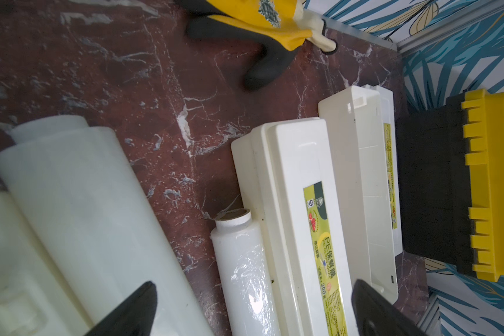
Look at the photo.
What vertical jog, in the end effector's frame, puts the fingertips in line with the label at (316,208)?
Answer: down 1.2 in
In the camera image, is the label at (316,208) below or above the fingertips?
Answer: above
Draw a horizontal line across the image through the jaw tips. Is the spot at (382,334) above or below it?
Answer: below
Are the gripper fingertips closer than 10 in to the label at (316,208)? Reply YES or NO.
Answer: YES
